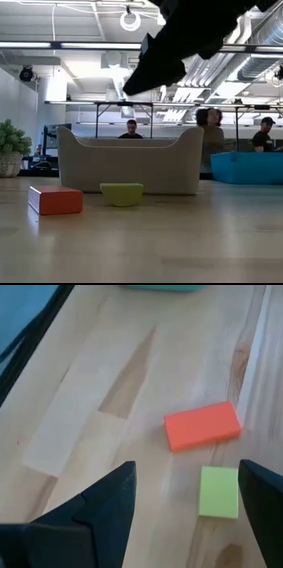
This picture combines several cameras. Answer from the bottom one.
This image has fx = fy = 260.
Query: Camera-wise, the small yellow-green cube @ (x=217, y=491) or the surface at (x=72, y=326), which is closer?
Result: the small yellow-green cube @ (x=217, y=491)
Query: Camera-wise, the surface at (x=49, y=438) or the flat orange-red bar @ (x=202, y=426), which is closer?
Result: the flat orange-red bar @ (x=202, y=426)
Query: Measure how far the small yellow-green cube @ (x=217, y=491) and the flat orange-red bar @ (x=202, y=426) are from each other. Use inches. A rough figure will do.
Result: approx. 2 inches
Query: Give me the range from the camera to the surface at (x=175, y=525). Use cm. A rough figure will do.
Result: approx. 20 centimeters
